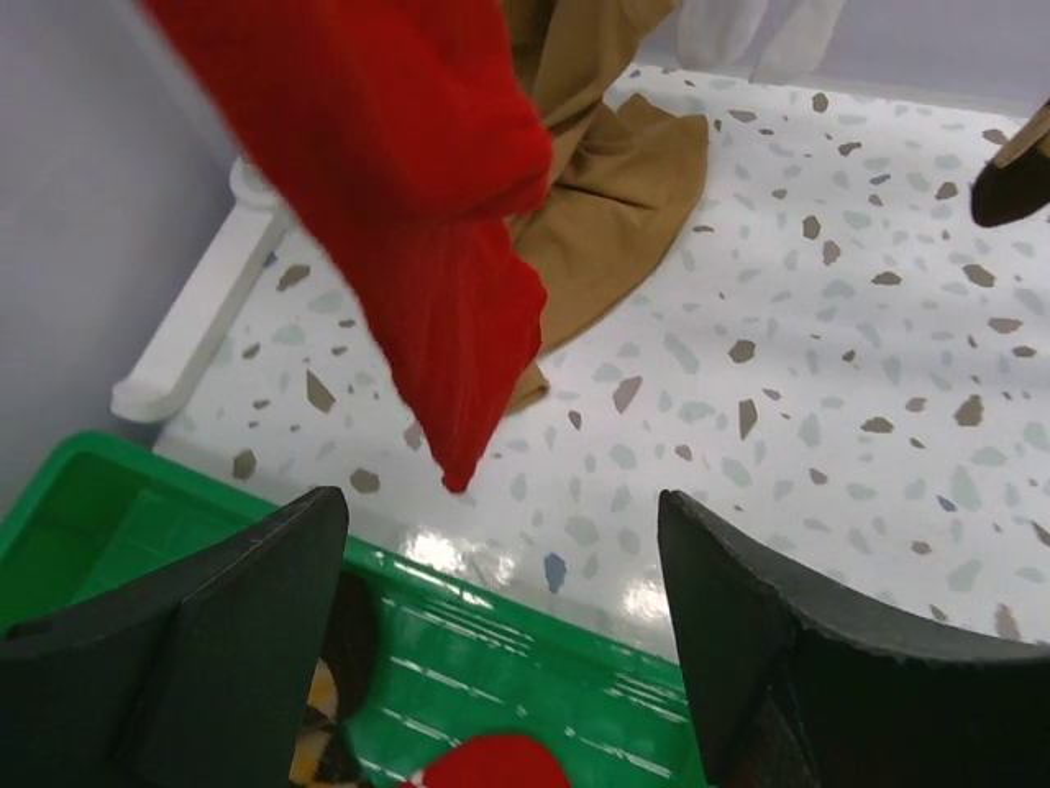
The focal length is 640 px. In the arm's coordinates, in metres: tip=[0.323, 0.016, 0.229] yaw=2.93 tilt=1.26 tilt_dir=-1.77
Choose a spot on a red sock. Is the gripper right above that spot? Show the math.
Red sock: at (489, 762)
Where the gripper would land: (528, 607)
Error right in the picture ≈ -0.018 m
Error up in the picture ≈ -0.073 m
Picture right, in the arm's axes = (cos(yaw), sin(yaw)) = (cos(2.93), sin(2.93)) = (-0.978, 0.210)
Picture up, in the arm's axes = (-sin(yaw), cos(yaw)) = (-0.210, -0.978)
Move = error right × picture right + error up × picture up = -0.018 × (-0.978, 0.210) + (-0.073) × (-0.210, -0.978) = (0.033, 0.068) m
Target = tip + move = (0.323, 0.016) + (0.033, 0.068) = (0.356, 0.084) m
Distance to move = √(0.033² + 0.068²) = 0.076 m
Lined up (within 0.02 m)? 0.076 ≥ 0.02, so no
